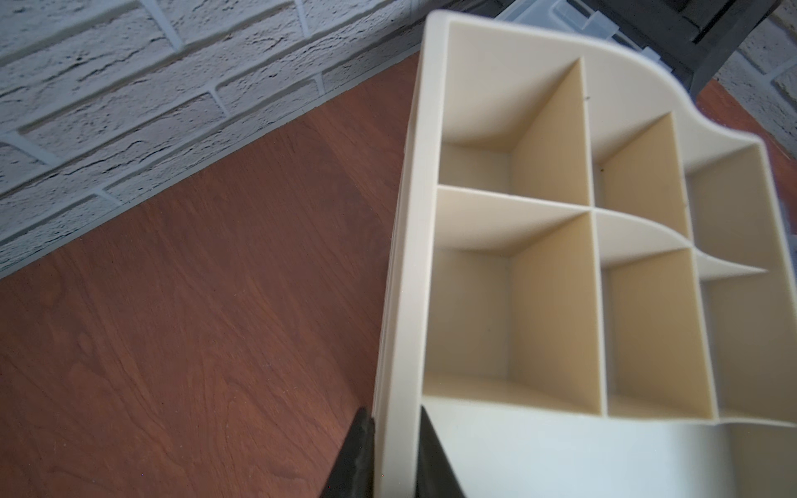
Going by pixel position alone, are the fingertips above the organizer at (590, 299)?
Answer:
No
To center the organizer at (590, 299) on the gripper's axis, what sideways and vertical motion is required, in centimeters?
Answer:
Right: 6.4 cm, up: 3.6 cm
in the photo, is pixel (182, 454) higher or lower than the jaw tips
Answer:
Lower
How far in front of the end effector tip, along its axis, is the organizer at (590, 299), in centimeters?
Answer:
1.2 cm
